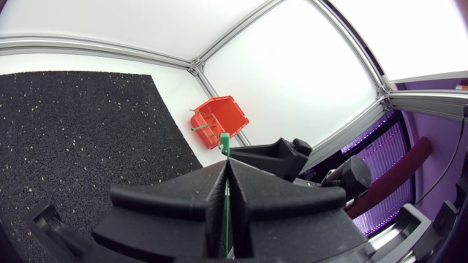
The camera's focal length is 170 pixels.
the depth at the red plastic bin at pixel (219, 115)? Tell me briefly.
It's roughly 737 mm from the lens.
